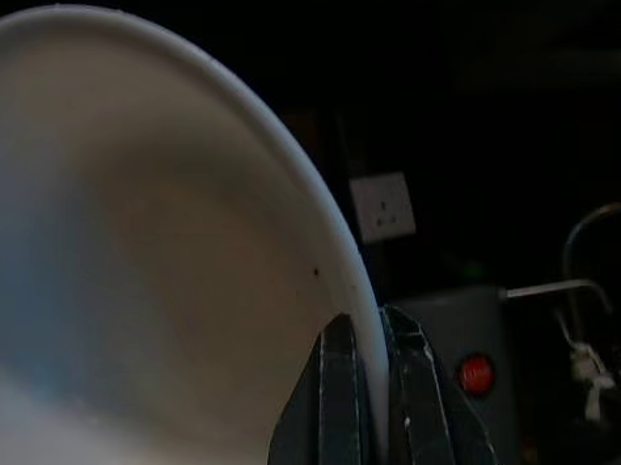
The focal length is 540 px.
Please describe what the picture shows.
In a dimly lit setting, a dark two-fingered gripper holds a large pale dish by its rim, with a white socket, a grey box bearing a round red part, and a bent metal rod in the background.

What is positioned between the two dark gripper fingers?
The rim of a pale, rounded dish

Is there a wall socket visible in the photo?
Yes, a white wall socket is visible in the background.

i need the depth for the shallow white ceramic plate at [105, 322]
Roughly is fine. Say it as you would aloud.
Fifteen centimetres.

